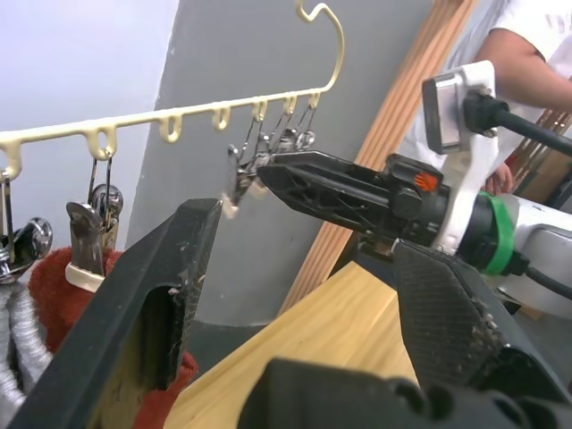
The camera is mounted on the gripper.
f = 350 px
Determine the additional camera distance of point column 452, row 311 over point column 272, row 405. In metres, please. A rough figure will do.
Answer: Point column 452, row 311 is farther by 0.03m.
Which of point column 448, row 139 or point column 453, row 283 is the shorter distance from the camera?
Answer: That's point column 453, row 283.
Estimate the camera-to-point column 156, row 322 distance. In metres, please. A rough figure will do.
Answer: Depth: 0.06m.
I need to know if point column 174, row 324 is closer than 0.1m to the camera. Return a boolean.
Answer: True
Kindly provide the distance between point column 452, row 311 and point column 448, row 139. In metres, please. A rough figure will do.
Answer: roughly 0.12m
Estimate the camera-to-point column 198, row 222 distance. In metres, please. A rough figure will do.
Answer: The depth is 0.08m.
